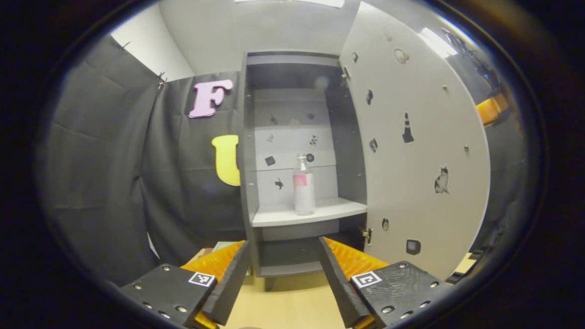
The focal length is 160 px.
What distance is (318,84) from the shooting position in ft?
2.373

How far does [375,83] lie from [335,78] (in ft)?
1.068

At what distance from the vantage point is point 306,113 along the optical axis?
2.548ft

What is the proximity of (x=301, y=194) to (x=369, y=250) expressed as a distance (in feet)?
1.078

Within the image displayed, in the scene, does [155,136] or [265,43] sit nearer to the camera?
[155,136]

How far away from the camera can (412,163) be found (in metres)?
0.273

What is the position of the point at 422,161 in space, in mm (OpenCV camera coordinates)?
(260, -4, 243)

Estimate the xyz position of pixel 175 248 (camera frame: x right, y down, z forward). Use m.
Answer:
(-0.748, 0.630, 0.691)

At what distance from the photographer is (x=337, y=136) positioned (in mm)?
700

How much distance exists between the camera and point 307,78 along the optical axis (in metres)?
0.642

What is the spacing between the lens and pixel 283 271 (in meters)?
0.391

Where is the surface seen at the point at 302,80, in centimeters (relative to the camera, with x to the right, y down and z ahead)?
(5.2, -45.4, 66.4)

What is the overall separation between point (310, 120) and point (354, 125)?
28.8cm

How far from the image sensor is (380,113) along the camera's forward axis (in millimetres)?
362

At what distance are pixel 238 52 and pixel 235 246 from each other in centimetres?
270.3

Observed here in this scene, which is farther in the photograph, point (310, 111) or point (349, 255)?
point (310, 111)

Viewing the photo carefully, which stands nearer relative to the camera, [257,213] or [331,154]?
[257,213]

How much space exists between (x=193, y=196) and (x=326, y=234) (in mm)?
744

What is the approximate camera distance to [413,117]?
24.7 centimetres

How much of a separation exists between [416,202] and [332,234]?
51.2 cm

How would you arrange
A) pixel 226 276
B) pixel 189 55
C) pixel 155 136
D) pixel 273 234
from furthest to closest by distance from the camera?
pixel 189 55 → pixel 155 136 → pixel 273 234 → pixel 226 276

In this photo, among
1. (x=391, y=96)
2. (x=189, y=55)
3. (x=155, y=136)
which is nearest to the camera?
(x=391, y=96)

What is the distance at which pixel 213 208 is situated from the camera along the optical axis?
2.545 feet
